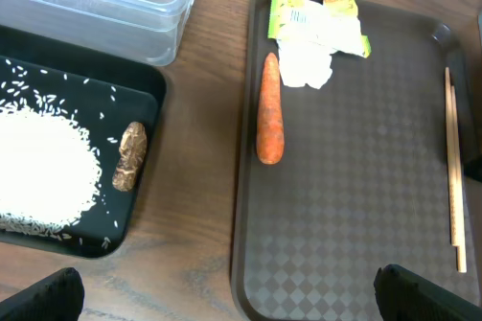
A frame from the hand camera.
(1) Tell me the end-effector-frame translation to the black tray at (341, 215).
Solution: The fingertips will meet the black tray at (341, 215) after a gripper-frame move of 122 mm to the right, 119 mm down and 214 mm forward.
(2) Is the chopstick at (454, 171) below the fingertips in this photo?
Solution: No.
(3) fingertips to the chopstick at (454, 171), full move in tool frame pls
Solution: The hand-frame displacement from the fingertips to the chopstick at (454, 171) is 277 mm to the right, 95 mm down and 273 mm forward.
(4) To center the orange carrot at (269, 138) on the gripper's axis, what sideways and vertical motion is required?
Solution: To line the gripper up with the orange carrot at (269, 138) in its own frame, it should move 40 mm to the right and 36 mm down.
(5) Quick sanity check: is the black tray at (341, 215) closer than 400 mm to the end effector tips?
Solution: Yes
